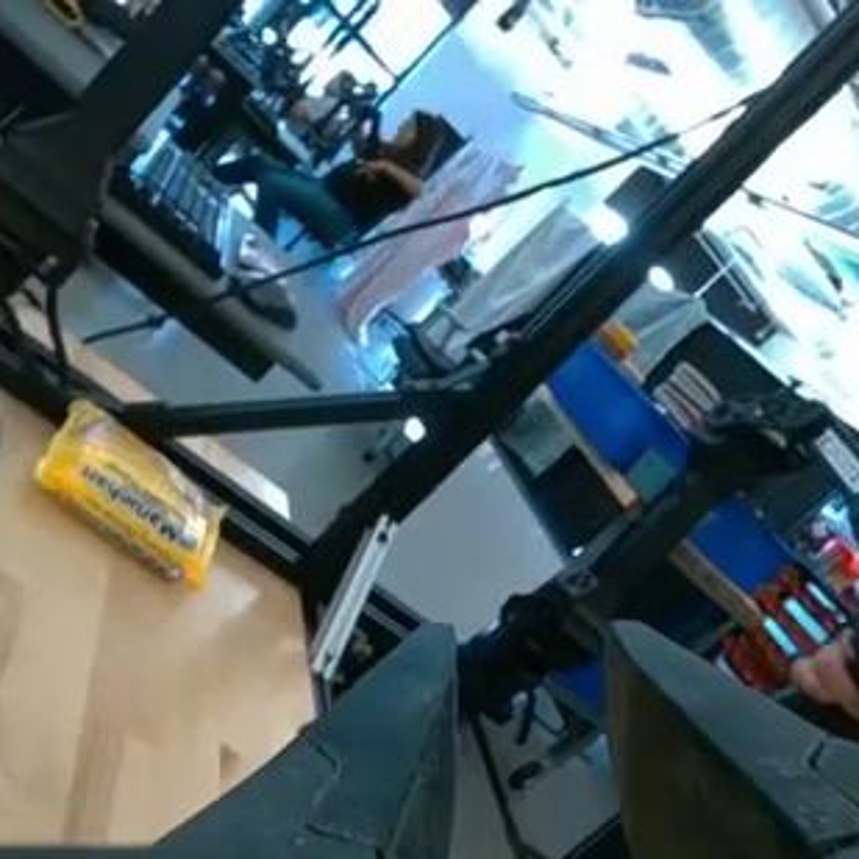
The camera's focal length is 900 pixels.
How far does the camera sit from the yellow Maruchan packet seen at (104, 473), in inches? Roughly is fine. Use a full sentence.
Along the camera's viewing axis, the yellow Maruchan packet seen at (104, 473) is 25 inches out.
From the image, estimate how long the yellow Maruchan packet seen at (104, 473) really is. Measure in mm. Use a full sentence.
In real life, the yellow Maruchan packet seen at (104, 473) is about 137 millimeters long.
